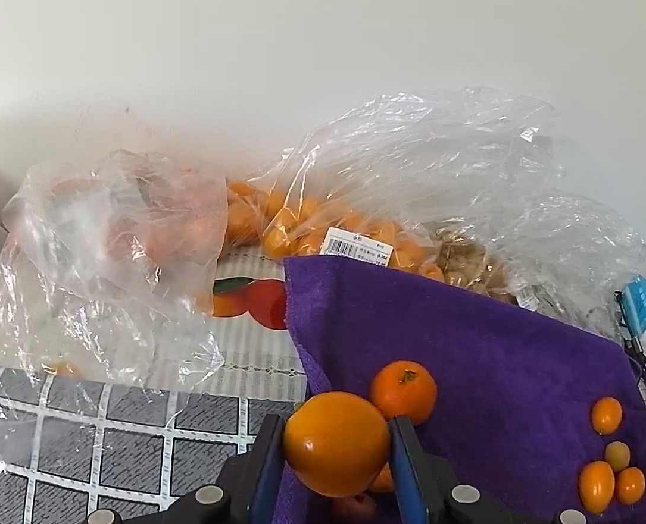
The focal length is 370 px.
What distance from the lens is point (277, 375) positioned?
23.1 centimetres

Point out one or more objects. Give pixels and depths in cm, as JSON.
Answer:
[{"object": "small red fruit", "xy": [354, 508], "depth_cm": 15.0}, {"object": "grey checked cloth", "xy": [44, 455], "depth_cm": 14.1}, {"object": "purple towel", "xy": [491, 372], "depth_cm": 26.6}, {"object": "tangerine", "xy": [405, 392], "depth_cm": 19.7}]

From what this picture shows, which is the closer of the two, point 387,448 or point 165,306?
point 387,448

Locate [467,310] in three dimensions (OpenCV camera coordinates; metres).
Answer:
(0.119, 0.037, 0.284)

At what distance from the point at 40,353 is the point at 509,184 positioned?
428 mm

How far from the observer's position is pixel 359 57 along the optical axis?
0.31 m

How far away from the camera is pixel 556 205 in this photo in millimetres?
337

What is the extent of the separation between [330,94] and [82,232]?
9.70 inches

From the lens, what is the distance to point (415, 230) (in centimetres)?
33.6

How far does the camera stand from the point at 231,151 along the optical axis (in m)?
0.35

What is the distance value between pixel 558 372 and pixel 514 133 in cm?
21.9

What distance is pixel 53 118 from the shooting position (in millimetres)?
305

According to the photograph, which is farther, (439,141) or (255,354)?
(439,141)

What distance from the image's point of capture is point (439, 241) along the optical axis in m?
0.35

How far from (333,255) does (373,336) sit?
0.07m

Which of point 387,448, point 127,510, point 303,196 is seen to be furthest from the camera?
point 303,196

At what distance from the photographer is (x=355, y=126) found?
0.30 meters

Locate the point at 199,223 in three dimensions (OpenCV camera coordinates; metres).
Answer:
(-0.089, -0.030, 0.255)
